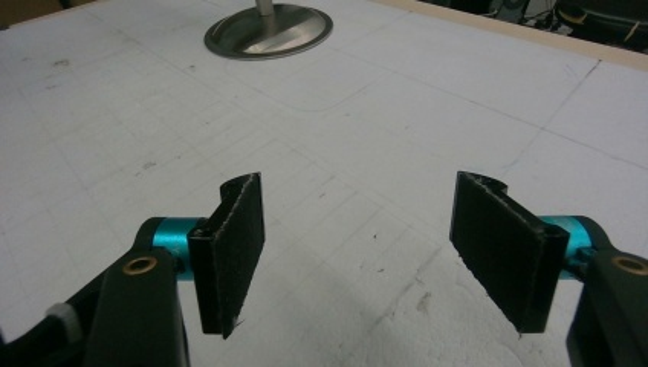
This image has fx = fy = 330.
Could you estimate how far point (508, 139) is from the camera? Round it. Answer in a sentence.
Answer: The depth is 9 inches.
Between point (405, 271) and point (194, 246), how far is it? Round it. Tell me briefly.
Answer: approx 5 inches
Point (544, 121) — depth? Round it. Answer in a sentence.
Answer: The depth is 9 inches.
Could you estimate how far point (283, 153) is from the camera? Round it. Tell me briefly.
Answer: 9 inches or so.
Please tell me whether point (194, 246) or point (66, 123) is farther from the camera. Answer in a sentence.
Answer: The farther one is point (66, 123).
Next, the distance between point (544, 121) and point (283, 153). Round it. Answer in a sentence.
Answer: It comes to 7 inches.
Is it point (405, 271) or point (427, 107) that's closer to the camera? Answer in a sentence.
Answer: Point (405, 271) sits closer.
